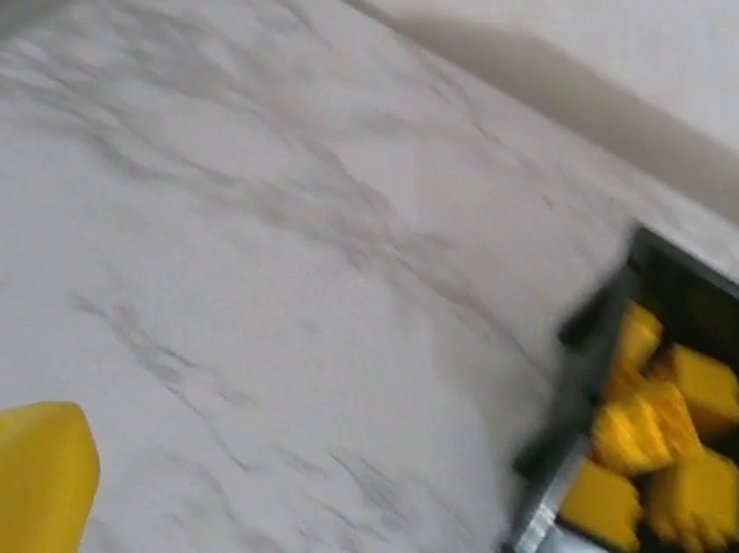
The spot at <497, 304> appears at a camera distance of 16.1 in.
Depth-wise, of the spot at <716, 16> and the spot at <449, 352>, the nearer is the spot at <449, 352>.
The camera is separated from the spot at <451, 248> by 16.7 in.
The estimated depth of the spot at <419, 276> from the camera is 15.9 in.
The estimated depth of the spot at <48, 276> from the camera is 13.4 in.
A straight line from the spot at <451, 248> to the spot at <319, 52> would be 7.3 in long.
